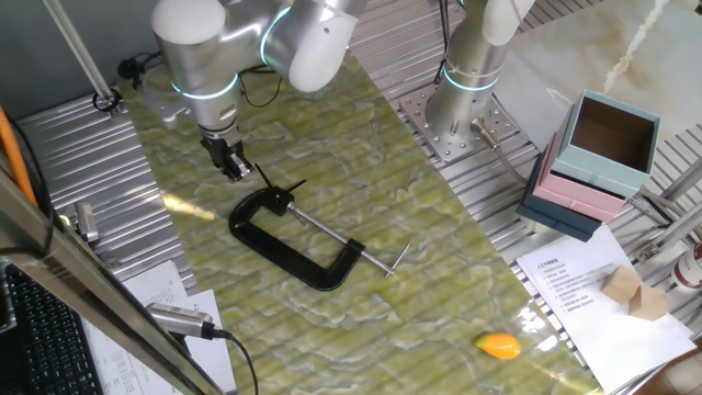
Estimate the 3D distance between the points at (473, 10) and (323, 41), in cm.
40.7
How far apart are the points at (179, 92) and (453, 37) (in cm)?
58.2
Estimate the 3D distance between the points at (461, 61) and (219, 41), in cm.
56.7
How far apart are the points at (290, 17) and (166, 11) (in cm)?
16.3
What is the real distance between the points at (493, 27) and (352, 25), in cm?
37.3
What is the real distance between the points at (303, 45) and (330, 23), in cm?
4.7
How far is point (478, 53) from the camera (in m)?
1.028
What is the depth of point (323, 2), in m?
0.672
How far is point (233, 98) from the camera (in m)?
0.798
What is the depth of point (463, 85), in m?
1.113
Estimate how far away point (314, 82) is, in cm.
72.9
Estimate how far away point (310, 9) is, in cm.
68.1
